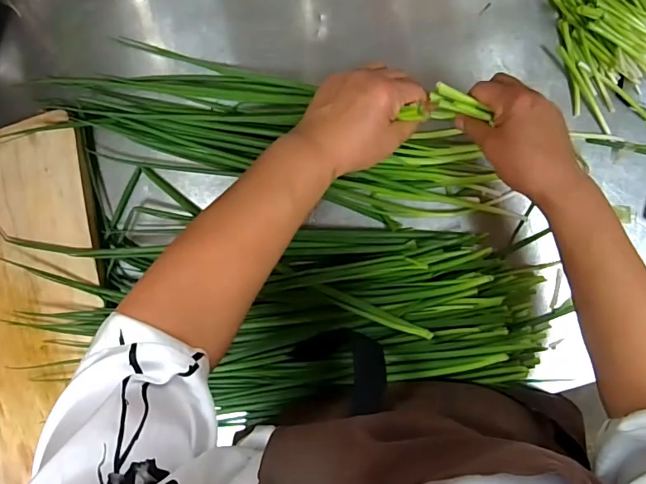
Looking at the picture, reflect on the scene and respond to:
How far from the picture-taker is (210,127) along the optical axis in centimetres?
50.9

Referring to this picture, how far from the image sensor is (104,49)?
541 millimetres

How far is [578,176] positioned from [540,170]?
0.035 meters

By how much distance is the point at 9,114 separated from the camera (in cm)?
59.1

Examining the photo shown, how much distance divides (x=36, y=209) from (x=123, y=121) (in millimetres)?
147

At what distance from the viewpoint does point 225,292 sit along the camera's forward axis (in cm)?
33.6

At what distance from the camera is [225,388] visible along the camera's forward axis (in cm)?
50.0

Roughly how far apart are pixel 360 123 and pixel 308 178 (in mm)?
59

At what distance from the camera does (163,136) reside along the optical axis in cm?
50.8

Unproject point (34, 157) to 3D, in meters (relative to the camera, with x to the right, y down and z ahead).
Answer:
(-0.333, -0.093, 0.518)

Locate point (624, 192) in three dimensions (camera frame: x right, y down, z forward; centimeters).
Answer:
(33.4, -4.9, 49.3)

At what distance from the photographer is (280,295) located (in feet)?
1.636

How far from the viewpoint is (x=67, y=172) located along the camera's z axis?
513 millimetres

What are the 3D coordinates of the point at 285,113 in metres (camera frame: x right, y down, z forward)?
(-0.039, -0.133, 0.517)

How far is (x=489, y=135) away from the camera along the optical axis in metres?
0.391
